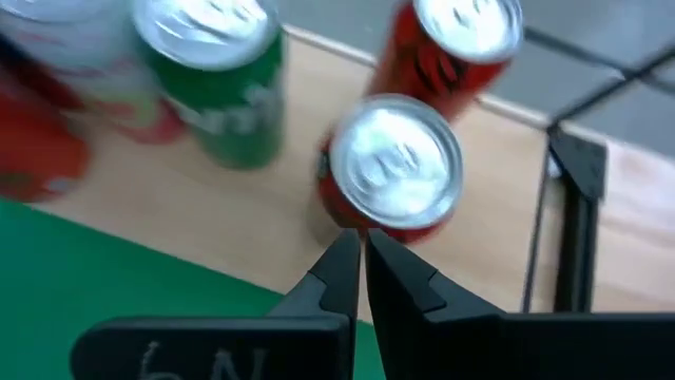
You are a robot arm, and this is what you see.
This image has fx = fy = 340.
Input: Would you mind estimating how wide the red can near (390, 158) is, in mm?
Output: ~61mm
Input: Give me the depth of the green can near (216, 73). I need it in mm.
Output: ~137mm
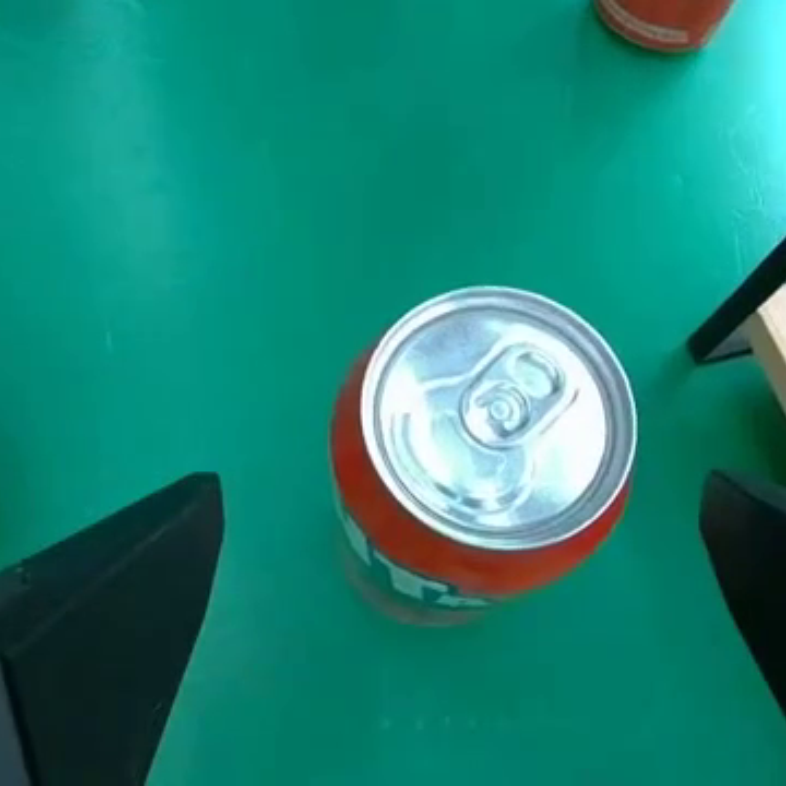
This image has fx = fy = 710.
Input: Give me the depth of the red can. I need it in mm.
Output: ~134mm
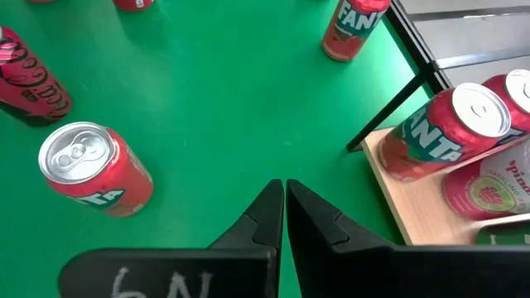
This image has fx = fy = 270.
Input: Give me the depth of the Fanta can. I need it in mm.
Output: ~231mm
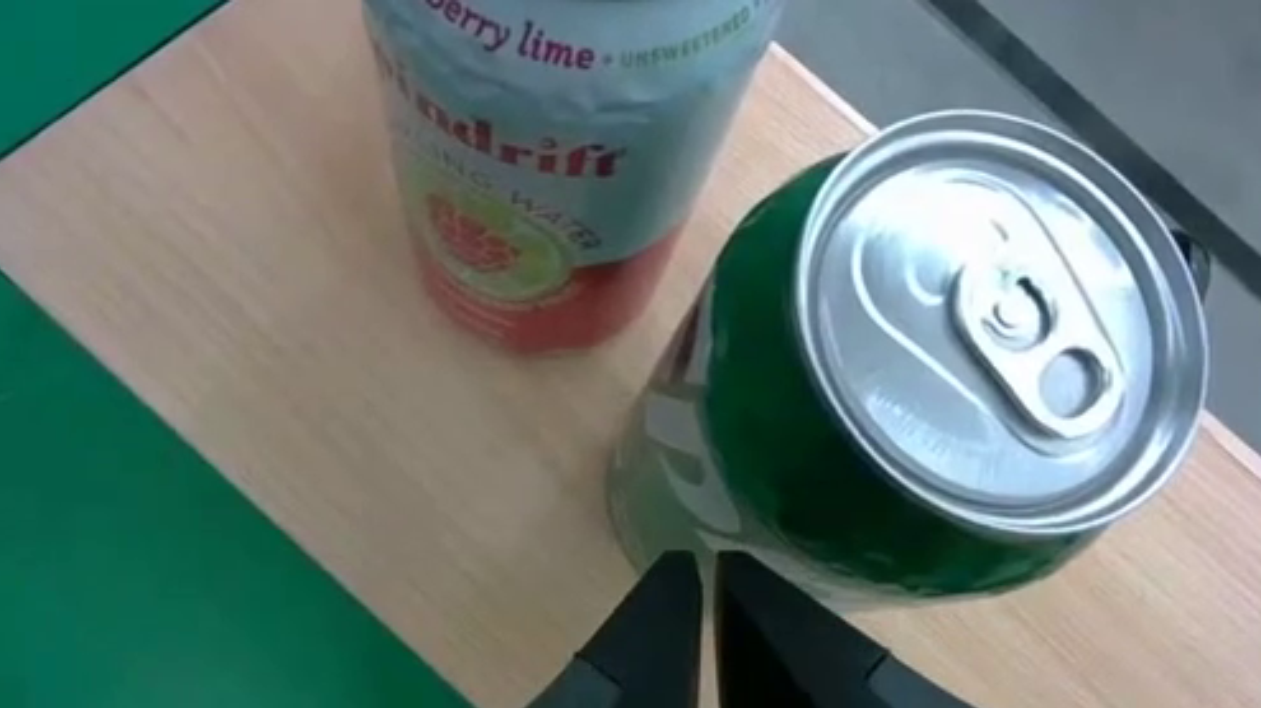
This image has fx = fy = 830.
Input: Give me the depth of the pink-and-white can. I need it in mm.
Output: ~123mm
